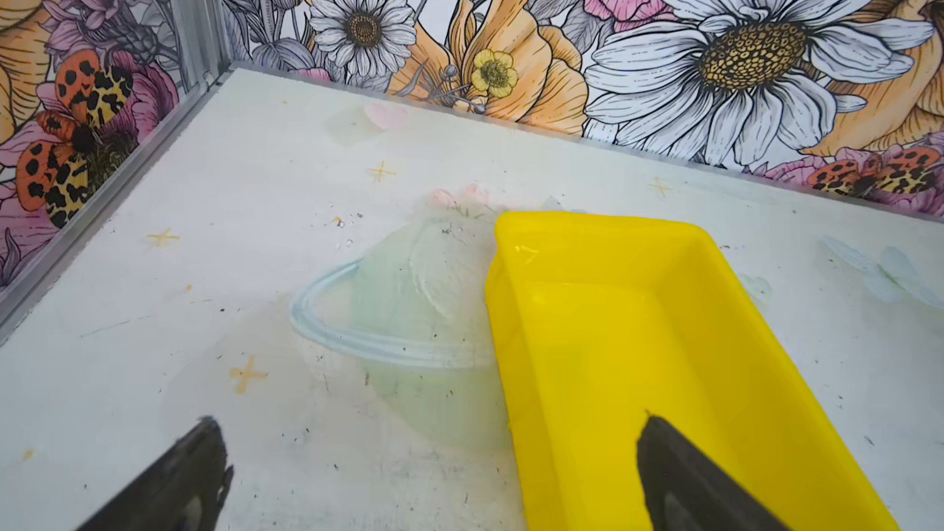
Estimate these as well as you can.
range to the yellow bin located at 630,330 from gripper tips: 31.9 centimeters
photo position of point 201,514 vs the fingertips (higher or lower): lower
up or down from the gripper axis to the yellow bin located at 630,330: down
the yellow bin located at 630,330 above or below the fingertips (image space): above
